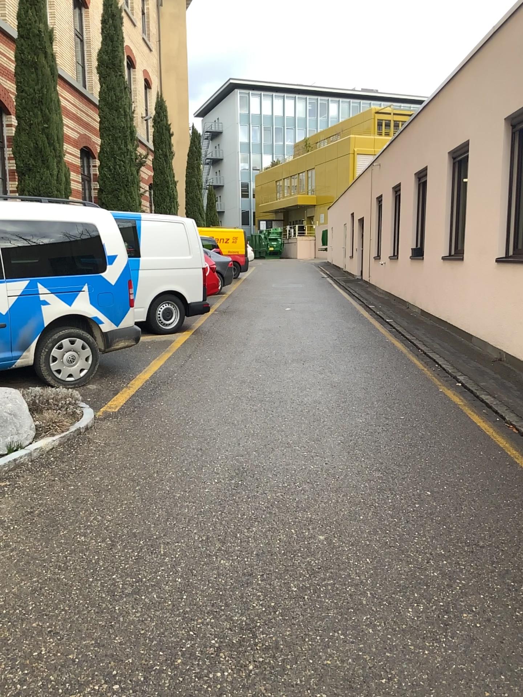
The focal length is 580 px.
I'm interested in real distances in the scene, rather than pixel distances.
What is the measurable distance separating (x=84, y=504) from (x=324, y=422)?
83.6 inches

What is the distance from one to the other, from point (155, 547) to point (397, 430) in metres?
2.39

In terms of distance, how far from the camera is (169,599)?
249 centimetres

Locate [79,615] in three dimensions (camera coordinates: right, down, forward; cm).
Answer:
(-74, 112, 237)

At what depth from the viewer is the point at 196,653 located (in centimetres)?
217

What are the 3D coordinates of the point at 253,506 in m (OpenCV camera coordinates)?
(-0.04, 0.96, 3.36)

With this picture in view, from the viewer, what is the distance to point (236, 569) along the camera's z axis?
2.72m

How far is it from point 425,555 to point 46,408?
2.95m

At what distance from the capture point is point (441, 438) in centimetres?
448

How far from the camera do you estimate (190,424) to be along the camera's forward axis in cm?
466

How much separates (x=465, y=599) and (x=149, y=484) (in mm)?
1928

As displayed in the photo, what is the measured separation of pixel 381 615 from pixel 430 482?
1464 millimetres

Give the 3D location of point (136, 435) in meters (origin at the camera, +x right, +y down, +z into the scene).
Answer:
(-0.95, 0.72, 4.41)

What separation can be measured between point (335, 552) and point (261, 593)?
505mm

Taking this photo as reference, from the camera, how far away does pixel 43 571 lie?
2.67m

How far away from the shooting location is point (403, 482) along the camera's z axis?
3723mm

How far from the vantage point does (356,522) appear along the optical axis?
3.19 meters

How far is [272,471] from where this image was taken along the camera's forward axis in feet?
12.7
